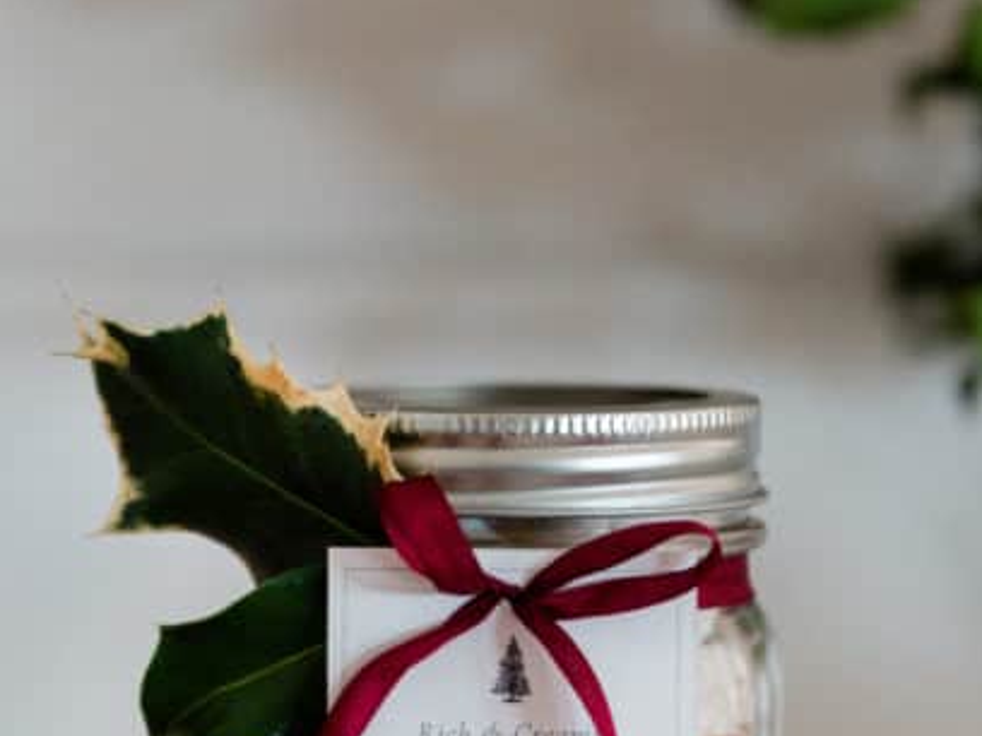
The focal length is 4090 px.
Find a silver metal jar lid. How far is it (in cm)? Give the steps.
Position in the image: (583, 453)
Edge pixels: (357, 400), (756, 467)
Apparent span = √((756 - 357)² + (467 - 400)²) = 405 px
True span ≈ 5.5 cm
Distance from the camera = focal length × true span / apparent span = 4090 × 5.5 / 405 = 55.5 cm
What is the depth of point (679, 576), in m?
0.559
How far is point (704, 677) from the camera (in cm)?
57.7
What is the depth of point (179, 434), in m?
0.564
